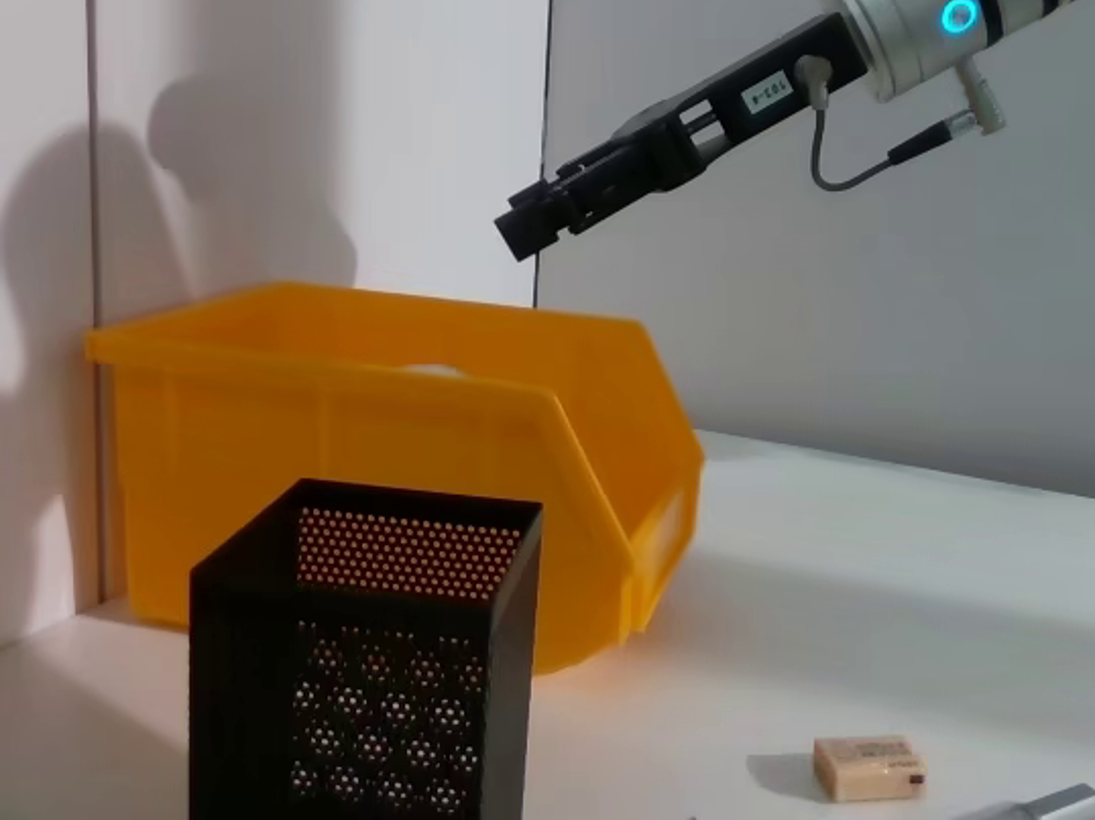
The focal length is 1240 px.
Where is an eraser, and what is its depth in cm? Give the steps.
Position in the image: (857, 770)
Endpoints: (815, 771), (925, 767)
Span in the image = sqrt((925 - 815)^2 + (771 - 767)^2) = 110 px
Physical span ≈ 3.6 cm
Distance = focal length * physical span / span in the image = 1240 * 3.6 / 110 = 40.6 cm
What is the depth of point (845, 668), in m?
0.51
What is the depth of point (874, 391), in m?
0.83
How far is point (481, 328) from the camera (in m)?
0.57
